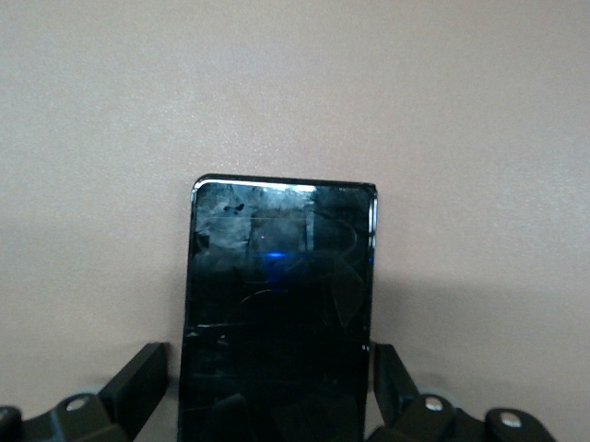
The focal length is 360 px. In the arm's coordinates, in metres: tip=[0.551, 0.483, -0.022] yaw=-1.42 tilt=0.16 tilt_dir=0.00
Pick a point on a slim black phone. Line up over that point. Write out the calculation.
Slim black phone: at (278, 308)
Spot straight below the gripper: (273, 352)
Error right in the picture ≈ 0.003 m
Error up in the picture ≈ 0.026 m
Picture right, in the arm's axes = (cos(yaw), sin(yaw)) = (cos(-1.42), sin(-1.42)) = (0.150, -0.989)
Picture up, in the arm's axes = (-sin(yaw), cos(yaw)) = (0.989, 0.150)
Move = error right × picture right + error up × picture up = 0.003 × (0.150, -0.989) + 0.026 × (0.989, 0.150) = (0.026, 0.001) m
Target = tip + move = (0.551, 0.483) + (0.026, 0.001) = (0.577, 0.484) m
Length of the move = √(0.026² + 0.001²) = 0.026 m
Lined up before the move (within 0.02 m)? 0.026 ≥ 0.02, so no
